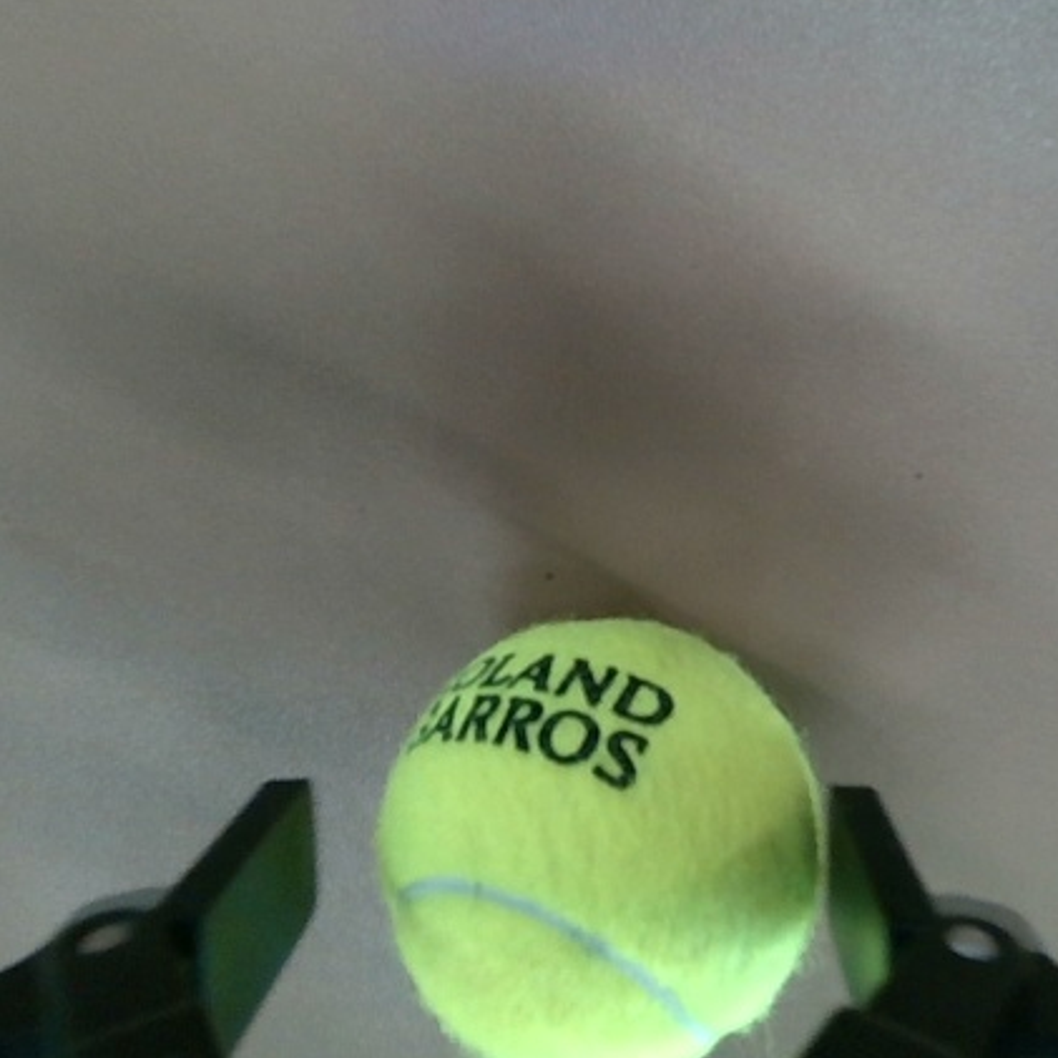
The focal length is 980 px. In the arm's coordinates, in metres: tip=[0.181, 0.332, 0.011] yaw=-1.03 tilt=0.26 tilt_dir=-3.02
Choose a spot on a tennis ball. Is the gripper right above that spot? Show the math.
Tennis ball: pixel (601, 835)
Going straight down, the gripper lands at: (580, 817)
Gap right in the image ≈ 0.009 m
Gap up in the image ≈ 0.027 m
Image right, in the arm's axes = (cos(yaw), sin(yaw)) = (cos(-1.03), sin(-1.03)) = (0.515, -0.857)
Image up, in the arm's axes = (-sin(yaw), cos(yaw)) = (0.857, 0.515)
Move = gap right × image right + gap up × image up = 0.009 × (0.515, -0.857) + 0.027 × (0.857, 0.515) = (0.028, 0.006) m
Target = tip + move = (0.181, 0.332) + (0.028, 0.006) = (0.209, 0.338) m
Distance to move = √(0.028² + 0.006²) = 0.029 m
Lined up (within 0.02 m)? 0.029 ≥ 0.02, so no
